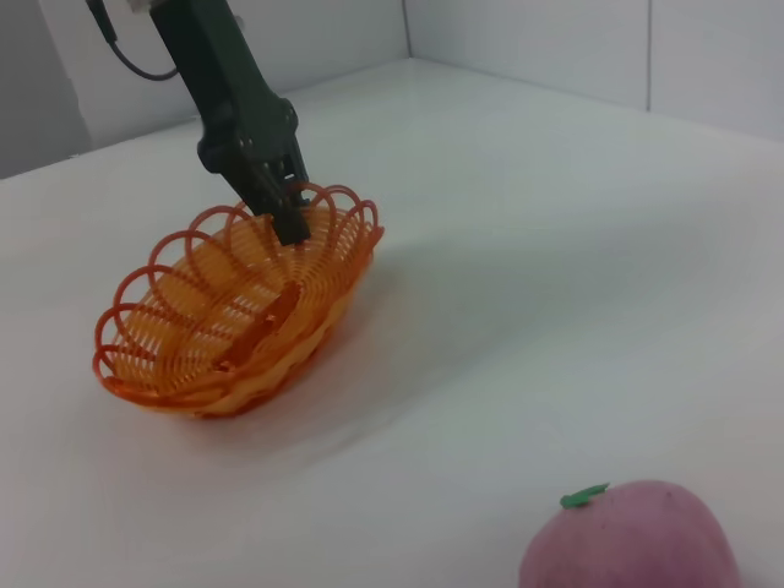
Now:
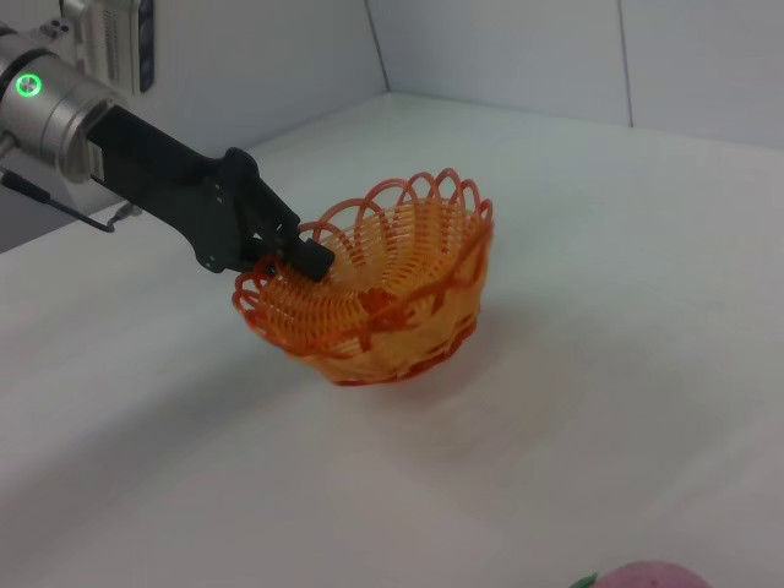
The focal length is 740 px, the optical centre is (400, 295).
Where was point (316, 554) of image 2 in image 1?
[310, 465]
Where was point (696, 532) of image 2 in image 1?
[670, 473]
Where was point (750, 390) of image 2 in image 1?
[734, 356]
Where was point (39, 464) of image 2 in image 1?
[45, 367]
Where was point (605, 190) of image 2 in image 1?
[615, 167]
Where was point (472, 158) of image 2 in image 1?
[487, 126]
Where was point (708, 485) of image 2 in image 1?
[686, 435]
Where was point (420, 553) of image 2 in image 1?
[409, 471]
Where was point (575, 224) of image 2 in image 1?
[582, 196]
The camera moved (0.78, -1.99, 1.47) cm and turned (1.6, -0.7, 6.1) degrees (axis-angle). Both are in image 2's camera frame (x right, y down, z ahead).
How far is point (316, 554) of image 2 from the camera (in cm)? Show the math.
In image 1: (310, 465)
Lens distortion: small
Corrected for the turn = (310, 465) rotated by (-1.6, 0.7, -6.1) degrees = (338, 495)
Shift in y = 495 − 554 = -59 px
Pixels from centre = 495 − 295 = 200 px
Depth = (focal length × move down − pixels from centre × move ahead) ÷ shift = (740 × (-1.99) − 200 × 1.47) ÷ (-59) = (-1472.6 − 294) ÷ (-59) = -1766.6 ÷ (-59) = 29.9 cm
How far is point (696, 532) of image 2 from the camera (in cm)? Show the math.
In image 1: (670, 473)
Lens distortion: small
Corrected for the turn = (670, 473) rotated by (-1.6, 0.7, -6.1) degrees = (701, 465)
Shift in y = 465 − 532 = -67 px
Pixels from centre = 465 − 295 = 170 px
Depth = (focal length × move down − pixels from centre × move ahead) ÷ shift = (740 × (-1.99) − 170 × 1.47) ÷ (-67) = (-1472.6 − 249.9) ÷ (-67) = -1722.5 ÷ (-67) = 25.7 cm
